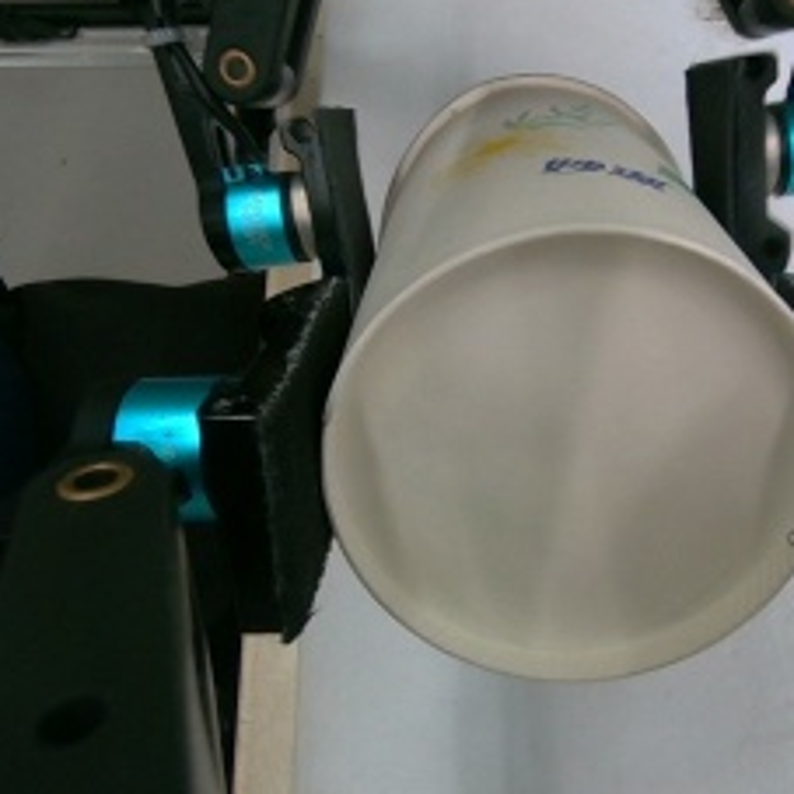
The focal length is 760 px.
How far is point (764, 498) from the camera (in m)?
0.08
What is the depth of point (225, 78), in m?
0.11
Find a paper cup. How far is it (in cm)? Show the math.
Pixel: (585, 435)
Edge pixels: (348, 549), (740, 255)
Size in pixels = √((740 − 348)² + (549 − 255)²) = 490 px
Actual size ≈ 5.1 cm
Distance from the camera = focal length × actual size / size in pixels = 760 × 5.1 / 490 = 7.9 cm
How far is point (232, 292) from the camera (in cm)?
37.6
